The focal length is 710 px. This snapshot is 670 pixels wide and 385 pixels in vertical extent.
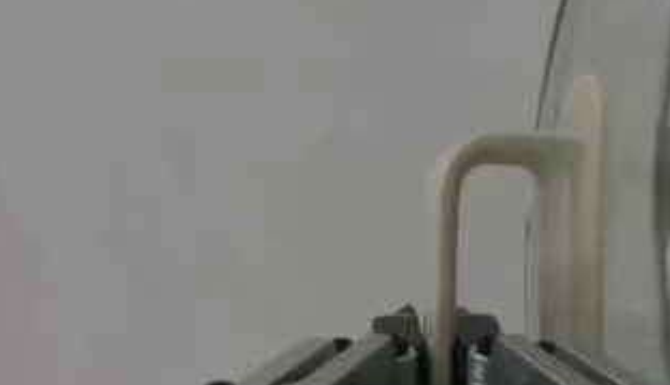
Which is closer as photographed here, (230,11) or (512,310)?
(512,310)

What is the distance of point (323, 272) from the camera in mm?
518

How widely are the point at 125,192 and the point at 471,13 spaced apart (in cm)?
29.4

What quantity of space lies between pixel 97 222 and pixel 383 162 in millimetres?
217

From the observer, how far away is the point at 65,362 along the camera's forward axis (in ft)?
1.74

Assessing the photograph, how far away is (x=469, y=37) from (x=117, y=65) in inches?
10.77

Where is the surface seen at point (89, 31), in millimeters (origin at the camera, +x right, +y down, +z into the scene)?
(-192, -127, 568)

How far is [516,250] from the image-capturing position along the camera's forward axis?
508 mm

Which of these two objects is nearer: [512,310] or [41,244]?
[512,310]

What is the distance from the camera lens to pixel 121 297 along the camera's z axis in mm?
535

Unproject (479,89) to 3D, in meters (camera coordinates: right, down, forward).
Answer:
(0.110, -0.078, 0.522)

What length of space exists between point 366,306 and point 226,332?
10.1 centimetres

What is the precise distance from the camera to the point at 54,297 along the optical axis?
540 millimetres

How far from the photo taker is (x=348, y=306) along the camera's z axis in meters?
0.51

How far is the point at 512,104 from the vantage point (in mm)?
519

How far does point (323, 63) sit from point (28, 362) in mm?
302

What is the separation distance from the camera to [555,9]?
0.52 meters

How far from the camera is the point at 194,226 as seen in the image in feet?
1.76

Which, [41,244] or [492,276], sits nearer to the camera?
[492,276]

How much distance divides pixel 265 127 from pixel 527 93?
20.0 centimetres

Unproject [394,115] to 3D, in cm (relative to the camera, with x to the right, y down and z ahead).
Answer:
(4.5, -5.8, 52.7)
